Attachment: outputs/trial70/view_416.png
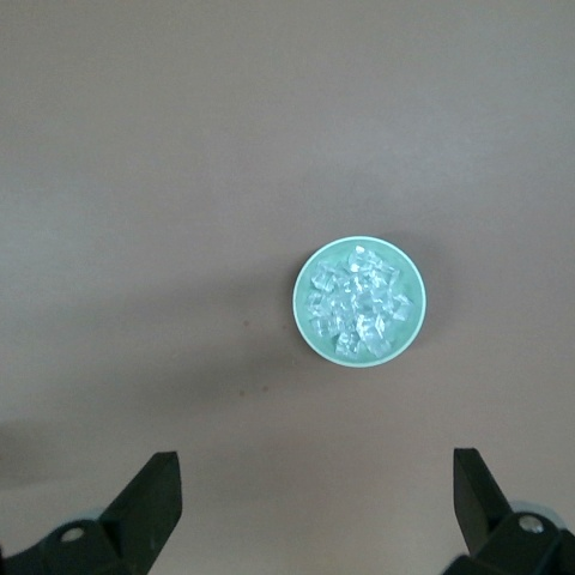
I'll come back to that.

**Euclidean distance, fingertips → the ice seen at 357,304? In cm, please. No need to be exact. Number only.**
33

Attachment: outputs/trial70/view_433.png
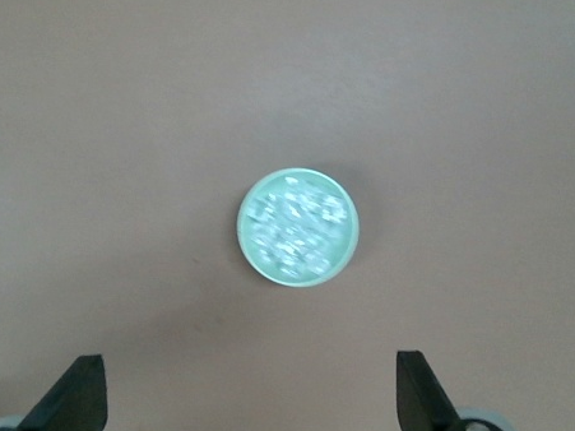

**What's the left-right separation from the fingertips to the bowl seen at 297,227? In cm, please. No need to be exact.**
right by 3

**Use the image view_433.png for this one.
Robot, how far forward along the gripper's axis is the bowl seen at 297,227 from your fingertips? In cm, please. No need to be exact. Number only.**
41

